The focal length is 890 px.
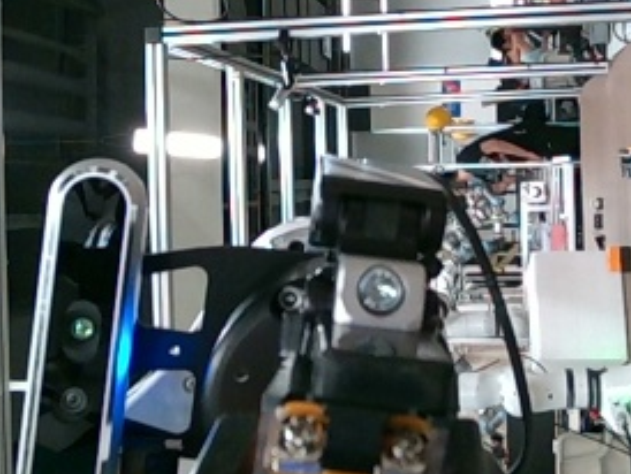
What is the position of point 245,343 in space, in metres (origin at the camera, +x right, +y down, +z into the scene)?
(-0.020, 0.031, 0.275)

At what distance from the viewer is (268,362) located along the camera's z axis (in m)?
0.28

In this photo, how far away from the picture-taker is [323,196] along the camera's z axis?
0.16m

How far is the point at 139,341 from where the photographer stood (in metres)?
0.28

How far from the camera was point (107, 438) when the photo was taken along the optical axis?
0.877 ft

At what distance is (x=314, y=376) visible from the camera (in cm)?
14.3

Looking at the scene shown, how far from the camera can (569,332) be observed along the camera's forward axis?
2.72 m

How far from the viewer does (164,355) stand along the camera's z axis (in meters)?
0.29

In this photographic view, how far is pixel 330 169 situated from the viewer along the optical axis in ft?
0.54

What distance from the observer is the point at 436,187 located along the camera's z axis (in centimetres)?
16.1
